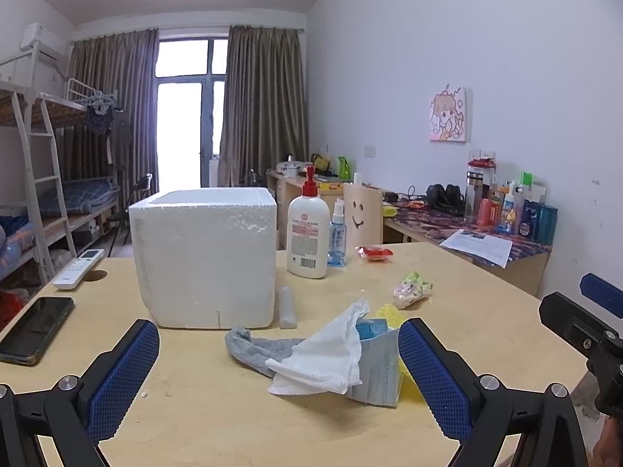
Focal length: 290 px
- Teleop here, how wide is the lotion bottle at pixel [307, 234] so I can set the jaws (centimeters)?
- 7.6 centimeters.
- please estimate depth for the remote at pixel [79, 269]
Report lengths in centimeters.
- 45.3 centimeters.
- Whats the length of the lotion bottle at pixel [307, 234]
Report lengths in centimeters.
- 19.7 centimeters.
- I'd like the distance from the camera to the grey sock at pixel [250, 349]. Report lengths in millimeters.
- 287 millimeters.
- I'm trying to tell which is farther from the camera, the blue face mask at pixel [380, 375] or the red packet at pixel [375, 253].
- The red packet.
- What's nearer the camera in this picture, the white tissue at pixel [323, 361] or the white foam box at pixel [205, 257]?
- The white tissue.
